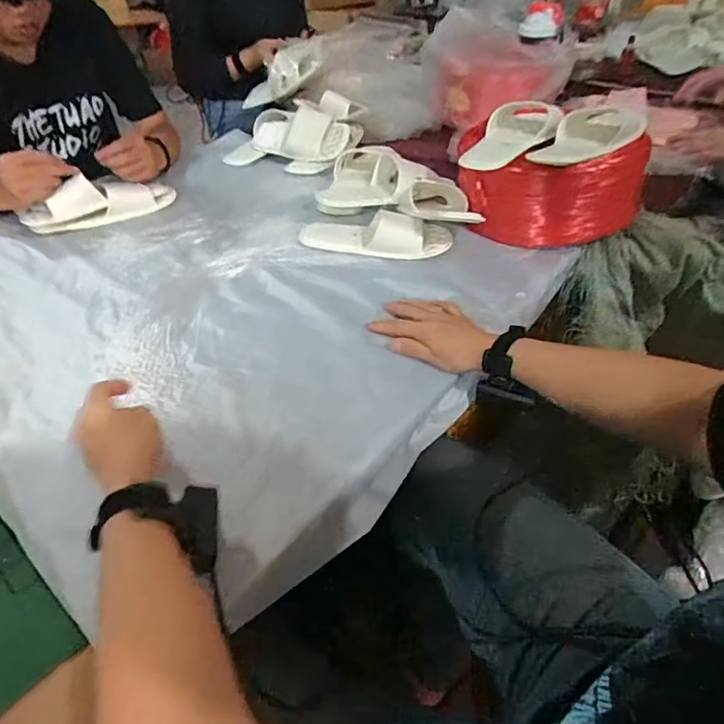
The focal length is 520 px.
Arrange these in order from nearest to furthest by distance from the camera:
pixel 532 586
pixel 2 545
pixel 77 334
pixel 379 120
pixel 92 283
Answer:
pixel 2 545, pixel 532 586, pixel 77 334, pixel 92 283, pixel 379 120

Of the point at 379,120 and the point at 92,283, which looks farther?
the point at 379,120

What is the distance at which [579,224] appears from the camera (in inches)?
31.04

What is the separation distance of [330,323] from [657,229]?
547mm

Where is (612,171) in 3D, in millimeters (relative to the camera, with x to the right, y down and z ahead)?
(353, -269, 732)

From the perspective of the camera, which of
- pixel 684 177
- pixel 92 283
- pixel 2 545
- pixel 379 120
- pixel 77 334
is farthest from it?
pixel 379 120

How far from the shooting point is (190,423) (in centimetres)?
58.3

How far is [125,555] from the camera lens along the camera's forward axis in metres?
0.363

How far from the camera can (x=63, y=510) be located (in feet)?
1.638

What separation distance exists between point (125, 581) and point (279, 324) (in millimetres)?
415

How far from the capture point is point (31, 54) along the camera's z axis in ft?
3.498

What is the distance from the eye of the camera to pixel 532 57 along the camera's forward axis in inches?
44.89

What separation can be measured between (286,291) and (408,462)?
0.317 meters

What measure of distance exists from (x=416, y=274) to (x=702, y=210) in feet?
2.165

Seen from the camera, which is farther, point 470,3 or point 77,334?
point 470,3

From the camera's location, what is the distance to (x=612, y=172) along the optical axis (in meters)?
0.732

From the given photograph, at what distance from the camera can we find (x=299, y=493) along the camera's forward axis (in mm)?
533

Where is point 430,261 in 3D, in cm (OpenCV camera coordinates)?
(10.6, -15.6, 80.3)

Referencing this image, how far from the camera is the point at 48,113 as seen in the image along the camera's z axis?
4.006 feet

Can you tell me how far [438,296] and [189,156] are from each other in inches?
32.08

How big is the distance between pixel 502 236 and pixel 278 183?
0.481 m

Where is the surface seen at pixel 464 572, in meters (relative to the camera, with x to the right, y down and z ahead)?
(0.117, 0.241, 0.594)

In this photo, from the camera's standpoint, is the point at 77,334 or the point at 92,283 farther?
the point at 92,283
